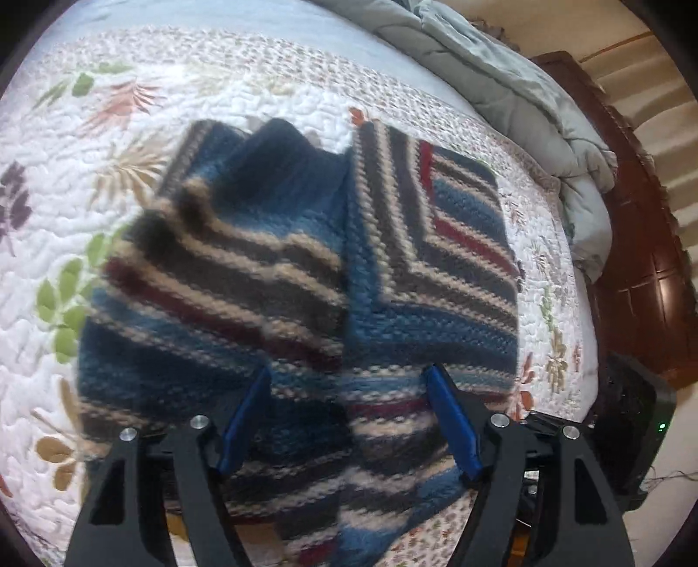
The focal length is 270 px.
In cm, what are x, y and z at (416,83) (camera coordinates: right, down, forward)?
(13.6, -43.3, 40.3)

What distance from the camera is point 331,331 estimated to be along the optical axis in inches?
5.05

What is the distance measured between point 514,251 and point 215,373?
424mm

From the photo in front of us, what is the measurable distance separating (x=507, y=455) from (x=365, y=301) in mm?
85

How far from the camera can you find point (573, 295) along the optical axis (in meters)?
0.523

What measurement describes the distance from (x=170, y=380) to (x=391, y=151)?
0.174 m

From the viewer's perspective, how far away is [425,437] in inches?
4.37

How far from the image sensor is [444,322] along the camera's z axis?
126 mm

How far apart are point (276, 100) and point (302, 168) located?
0.139m

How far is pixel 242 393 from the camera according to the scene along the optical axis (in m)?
0.087

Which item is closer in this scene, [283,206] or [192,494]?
[192,494]

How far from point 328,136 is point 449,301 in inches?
8.23

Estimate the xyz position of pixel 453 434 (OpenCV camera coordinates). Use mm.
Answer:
(37, 49, 81)

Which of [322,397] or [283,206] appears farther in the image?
[283,206]

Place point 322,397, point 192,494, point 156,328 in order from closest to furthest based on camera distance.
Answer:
point 192,494, point 156,328, point 322,397

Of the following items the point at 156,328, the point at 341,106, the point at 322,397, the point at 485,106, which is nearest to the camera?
the point at 156,328

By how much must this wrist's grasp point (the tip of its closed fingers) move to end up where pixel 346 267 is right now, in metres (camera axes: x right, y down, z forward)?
(-0.001, -0.049, 0.002)

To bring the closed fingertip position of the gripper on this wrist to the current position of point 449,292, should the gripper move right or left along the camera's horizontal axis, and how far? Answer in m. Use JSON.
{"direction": "right", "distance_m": 0.053}

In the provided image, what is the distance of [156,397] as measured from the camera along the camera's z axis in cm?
8.4

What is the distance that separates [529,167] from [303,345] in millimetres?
743

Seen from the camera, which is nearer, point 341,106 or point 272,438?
point 272,438

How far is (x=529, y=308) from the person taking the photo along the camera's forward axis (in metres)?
0.343

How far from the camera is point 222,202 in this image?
0.125 m

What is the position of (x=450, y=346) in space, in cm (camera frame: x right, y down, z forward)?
(5.1, 2.5, 12.5)

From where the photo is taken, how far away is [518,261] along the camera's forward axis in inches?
14.19

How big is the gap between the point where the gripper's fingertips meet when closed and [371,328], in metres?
0.028

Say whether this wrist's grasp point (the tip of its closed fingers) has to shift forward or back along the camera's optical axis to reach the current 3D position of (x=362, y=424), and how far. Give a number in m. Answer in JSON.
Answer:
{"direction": "back", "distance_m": 0.024}
